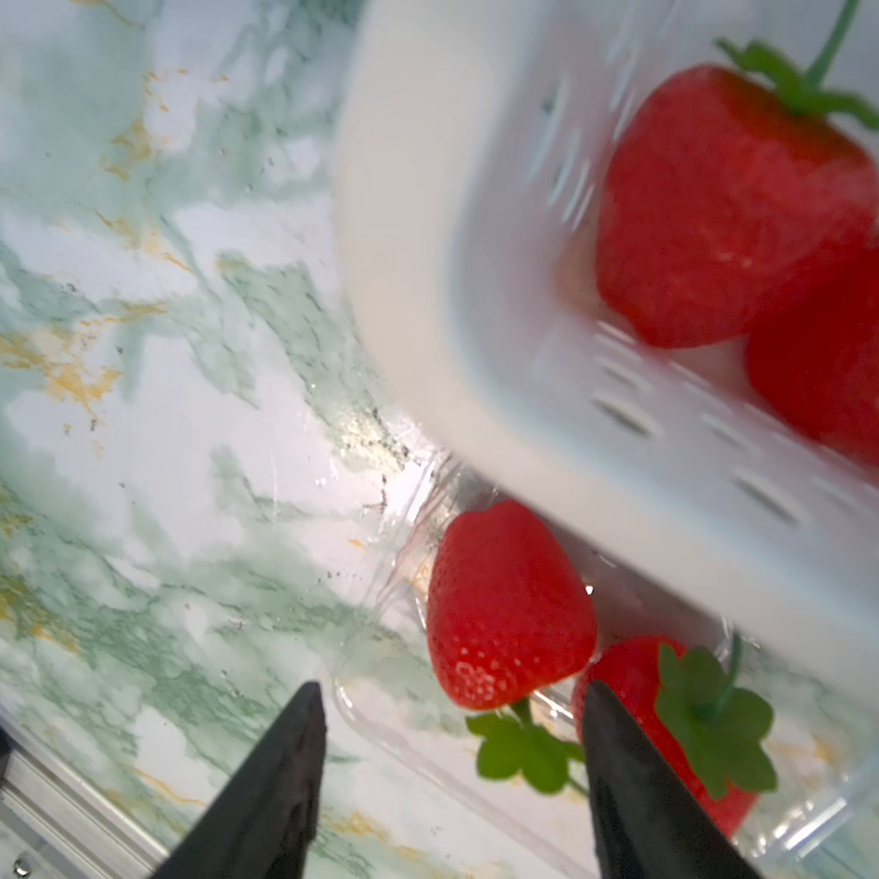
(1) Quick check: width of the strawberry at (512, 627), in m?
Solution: 0.04 metres.
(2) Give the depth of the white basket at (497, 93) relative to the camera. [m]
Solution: 0.03 metres.
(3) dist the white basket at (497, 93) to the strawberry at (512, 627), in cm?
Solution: 10 centimetres.
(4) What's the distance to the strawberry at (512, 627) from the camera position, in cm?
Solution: 11 centimetres.
